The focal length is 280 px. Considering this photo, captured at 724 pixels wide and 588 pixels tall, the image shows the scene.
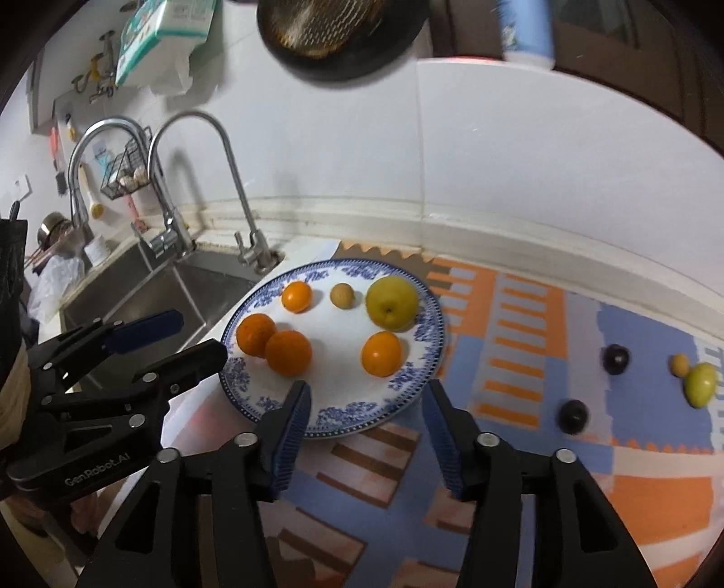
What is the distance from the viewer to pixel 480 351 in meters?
0.233

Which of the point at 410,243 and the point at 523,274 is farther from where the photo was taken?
the point at 410,243

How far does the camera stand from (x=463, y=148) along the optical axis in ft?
0.861

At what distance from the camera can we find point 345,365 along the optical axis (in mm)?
236

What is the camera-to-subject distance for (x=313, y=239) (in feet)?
1.393

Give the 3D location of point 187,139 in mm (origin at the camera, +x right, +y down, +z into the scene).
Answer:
(-380, -363, 416)

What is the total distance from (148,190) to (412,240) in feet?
2.851

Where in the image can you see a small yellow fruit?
(680, 364)

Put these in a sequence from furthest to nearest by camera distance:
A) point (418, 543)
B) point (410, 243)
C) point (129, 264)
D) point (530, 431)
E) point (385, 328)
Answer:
point (129, 264), point (410, 243), point (385, 328), point (530, 431), point (418, 543)

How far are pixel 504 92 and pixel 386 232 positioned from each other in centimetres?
24.2

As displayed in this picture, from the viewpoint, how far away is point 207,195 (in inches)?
20.08

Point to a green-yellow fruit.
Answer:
(700, 385)

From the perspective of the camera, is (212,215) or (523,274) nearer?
(523,274)

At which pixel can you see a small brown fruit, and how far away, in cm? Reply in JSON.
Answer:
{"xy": [342, 296], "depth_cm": 27.7}

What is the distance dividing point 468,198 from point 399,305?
0.176 meters

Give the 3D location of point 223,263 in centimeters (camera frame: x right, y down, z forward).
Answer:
(-25.4, -8.6, 44.5)

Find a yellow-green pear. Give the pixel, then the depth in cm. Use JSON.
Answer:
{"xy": [391, 301], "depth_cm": 23.6}

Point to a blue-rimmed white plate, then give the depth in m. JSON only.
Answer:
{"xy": [343, 414], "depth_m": 0.194}

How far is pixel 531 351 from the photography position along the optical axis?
224 millimetres

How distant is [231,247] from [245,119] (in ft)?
0.776

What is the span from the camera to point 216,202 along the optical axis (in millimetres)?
510

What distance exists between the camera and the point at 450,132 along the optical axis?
25.5cm
